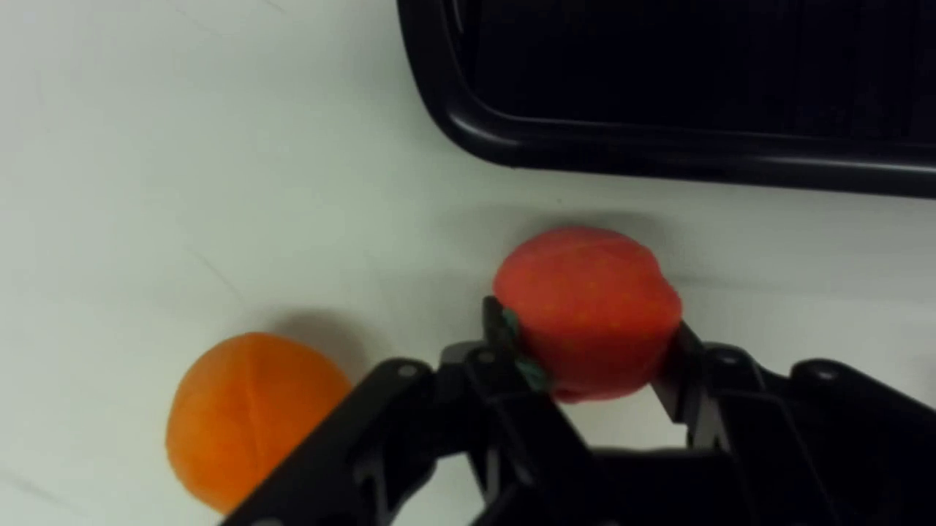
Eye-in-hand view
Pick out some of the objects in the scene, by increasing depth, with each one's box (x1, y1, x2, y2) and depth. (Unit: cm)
orange plush ball: [494, 227, 682, 402], 13.6 cm
orange plush ball: [166, 333, 351, 514], 15.5 cm
black plastic tray: [398, 0, 936, 197], 17.7 cm

